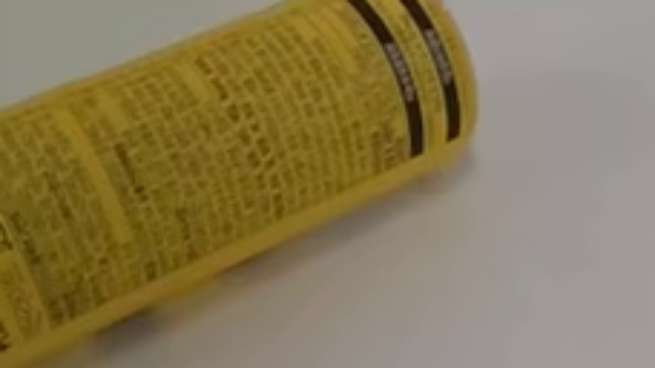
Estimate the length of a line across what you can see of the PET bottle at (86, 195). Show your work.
Actual span ≈ 6.2 cm
Opposite edges: (43, 92), (137, 315)
Span in pixels = √((137 - 43)² + (315 - 92)²) = 242 px
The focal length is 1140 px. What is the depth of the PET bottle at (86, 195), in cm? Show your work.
Depth = focal length × actual span / span in pixels = 1140 × 6.2 / 242 = 29.2 cm
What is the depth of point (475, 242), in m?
0.335
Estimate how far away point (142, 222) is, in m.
0.283
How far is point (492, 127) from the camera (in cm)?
37.9
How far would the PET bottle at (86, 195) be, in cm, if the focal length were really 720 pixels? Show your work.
Depth = focal length × actual span / span in pixels = 720 × 6.2 / 242 = 18.4 cm
